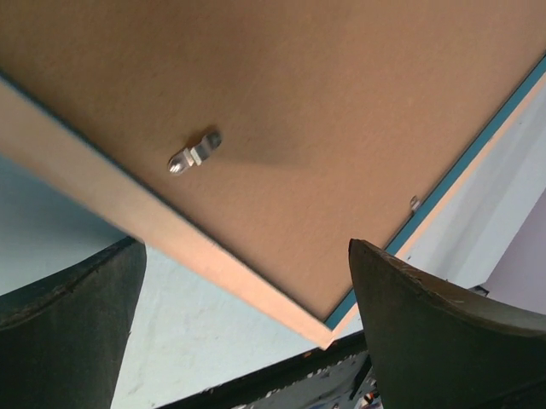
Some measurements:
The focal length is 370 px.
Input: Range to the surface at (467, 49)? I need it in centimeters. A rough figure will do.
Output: Approximately 23 centimeters
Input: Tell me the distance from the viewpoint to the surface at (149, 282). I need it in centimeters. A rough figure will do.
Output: Approximately 16 centimeters
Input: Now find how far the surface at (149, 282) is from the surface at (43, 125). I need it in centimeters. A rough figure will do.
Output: Approximately 9 centimeters
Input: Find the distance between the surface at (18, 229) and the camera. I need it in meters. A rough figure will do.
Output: Approximately 0.11 meters
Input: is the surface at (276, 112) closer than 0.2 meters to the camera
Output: Yes
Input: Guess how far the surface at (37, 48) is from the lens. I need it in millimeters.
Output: Approximately 94 millimeters
